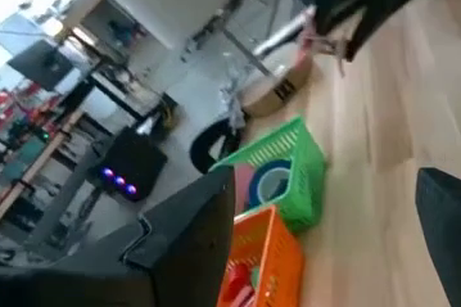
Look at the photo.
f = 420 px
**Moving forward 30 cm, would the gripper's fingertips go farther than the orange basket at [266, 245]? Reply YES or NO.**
YES.

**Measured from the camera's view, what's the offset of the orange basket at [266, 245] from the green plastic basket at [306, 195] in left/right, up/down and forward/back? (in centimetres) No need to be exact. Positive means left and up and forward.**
[+3, -3, -6]

